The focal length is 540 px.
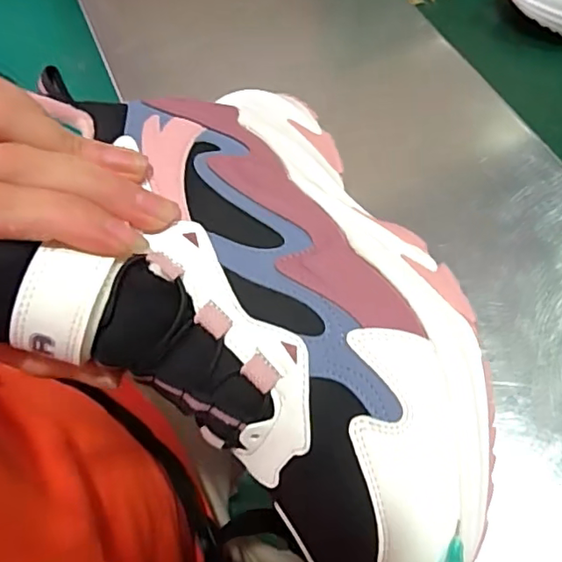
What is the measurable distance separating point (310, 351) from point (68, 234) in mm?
89

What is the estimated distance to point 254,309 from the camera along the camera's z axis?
20.3cm

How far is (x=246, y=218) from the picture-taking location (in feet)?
0.73

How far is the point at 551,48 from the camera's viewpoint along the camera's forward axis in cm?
41.6

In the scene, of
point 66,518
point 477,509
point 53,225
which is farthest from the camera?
point 66,518

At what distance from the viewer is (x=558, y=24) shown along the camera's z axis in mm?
398

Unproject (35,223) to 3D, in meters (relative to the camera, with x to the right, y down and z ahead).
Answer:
(-0.075, -0.018, 0.190)

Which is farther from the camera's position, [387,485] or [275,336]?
[275,336]

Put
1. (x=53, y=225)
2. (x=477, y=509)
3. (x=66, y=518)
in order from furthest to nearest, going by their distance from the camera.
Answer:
(x=66, y=518)
(x=53, y=225)
(x=477, y=509)

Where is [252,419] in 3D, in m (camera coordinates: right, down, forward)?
(-0.008, 0.051, 0.201)

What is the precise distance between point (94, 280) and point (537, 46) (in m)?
0.41

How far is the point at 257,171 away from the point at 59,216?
81 millimetres

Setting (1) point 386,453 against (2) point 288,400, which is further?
(2) point 288,400

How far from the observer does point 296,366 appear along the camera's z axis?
193mm

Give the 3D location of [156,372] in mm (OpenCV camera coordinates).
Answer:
(-42, 33, 207)

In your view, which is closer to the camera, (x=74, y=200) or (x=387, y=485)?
(x=387, y=485)

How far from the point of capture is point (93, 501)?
33.6 centimetres

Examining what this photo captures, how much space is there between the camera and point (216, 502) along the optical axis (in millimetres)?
454

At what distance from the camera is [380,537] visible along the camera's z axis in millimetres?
170

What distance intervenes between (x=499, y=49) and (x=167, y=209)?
36.5 centimetres

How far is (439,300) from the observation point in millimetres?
198

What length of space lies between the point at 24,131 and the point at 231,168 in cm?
7.3

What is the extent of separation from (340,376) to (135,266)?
0.269 feet
